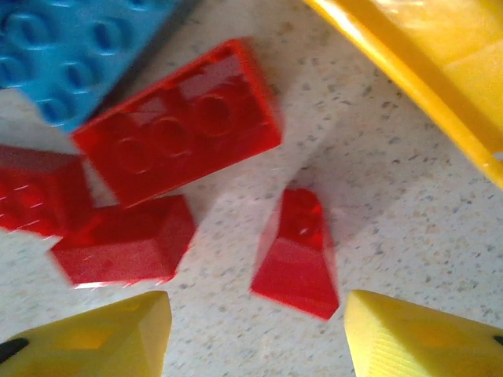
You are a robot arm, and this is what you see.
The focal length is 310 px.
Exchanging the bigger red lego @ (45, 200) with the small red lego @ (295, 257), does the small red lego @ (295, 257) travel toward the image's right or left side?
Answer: Left.
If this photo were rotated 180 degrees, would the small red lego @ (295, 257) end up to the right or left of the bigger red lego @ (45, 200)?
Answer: Left.
